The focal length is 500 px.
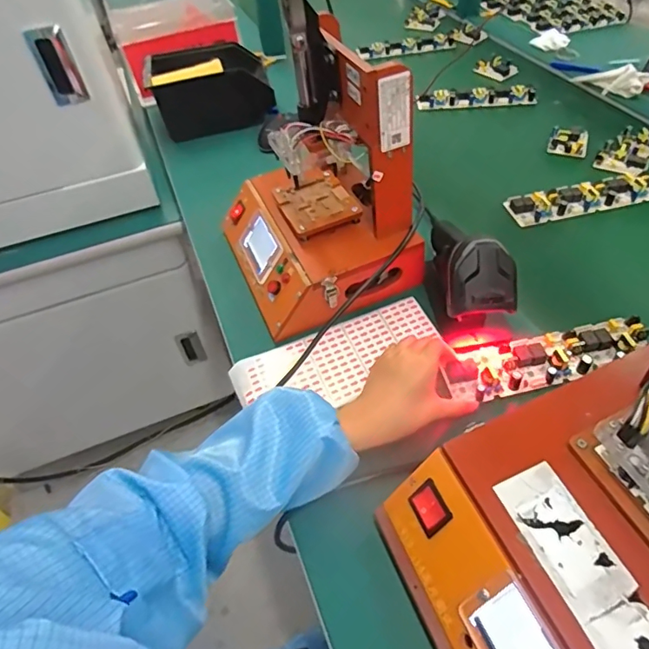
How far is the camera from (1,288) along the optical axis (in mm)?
892

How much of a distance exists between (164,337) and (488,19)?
115.1 centimetres

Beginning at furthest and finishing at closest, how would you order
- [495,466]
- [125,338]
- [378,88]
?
[125,338] > [378,88] > [495,466]

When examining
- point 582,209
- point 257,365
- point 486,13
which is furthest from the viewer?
point 486,13

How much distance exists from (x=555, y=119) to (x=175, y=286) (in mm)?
827

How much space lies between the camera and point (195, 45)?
1.025 meters

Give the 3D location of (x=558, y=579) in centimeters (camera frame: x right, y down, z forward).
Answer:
(16.1, 17.3, 35.2)

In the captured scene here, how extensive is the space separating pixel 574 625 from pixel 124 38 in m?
1.222

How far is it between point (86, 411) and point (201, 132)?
660 millimetres

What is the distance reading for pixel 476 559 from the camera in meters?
0.390

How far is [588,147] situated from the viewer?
0.839 meters

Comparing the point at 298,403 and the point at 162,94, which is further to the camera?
the point at 162,94

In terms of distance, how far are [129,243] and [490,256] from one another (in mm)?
665

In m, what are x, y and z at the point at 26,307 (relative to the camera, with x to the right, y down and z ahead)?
(-0.538, -0.033, 0.946)

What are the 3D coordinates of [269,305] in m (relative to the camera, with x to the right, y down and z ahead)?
(-0.067, -0.026, 0.638)

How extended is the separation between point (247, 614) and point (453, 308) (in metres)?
0.922

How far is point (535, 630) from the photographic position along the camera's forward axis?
0.348m

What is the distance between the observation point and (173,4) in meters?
1.113

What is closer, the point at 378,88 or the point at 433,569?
the point at 433,569

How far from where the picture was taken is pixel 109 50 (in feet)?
3.346

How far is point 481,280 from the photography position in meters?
0.524

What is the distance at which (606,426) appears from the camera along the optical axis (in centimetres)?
37.3

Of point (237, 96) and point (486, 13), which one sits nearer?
point (237, 96)
